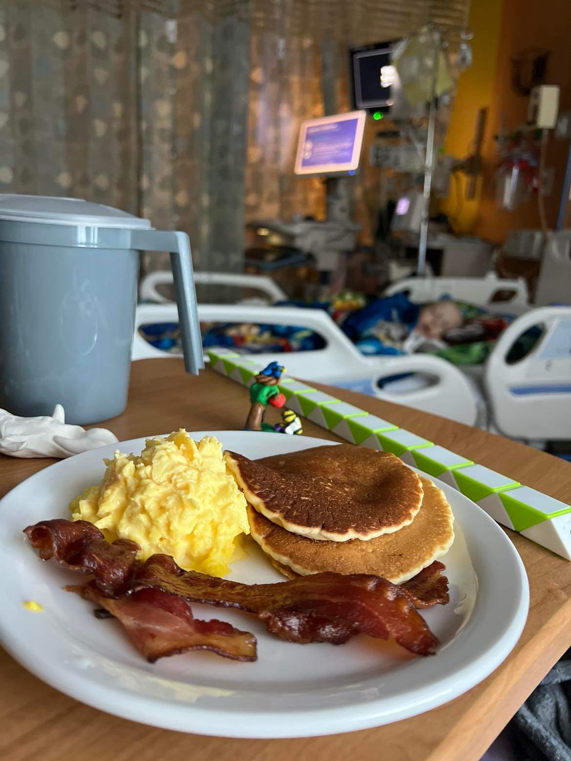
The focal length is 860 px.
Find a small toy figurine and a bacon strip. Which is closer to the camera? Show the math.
Small toy figurine: pixel (264, 395), depth ≈ 57.8 cm
Bacon strip: pixel (269, 603), depth ≈ 36.4 cm
Depths: 36.4 < 57.8
Answer: bacon strip
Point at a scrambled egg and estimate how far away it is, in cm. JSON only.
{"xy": [170, 502], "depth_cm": 40.1}
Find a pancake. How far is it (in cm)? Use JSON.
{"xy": [358, 552], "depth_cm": 40.5}
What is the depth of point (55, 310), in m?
0.546
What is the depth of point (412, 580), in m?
0.399
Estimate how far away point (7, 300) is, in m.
0.544
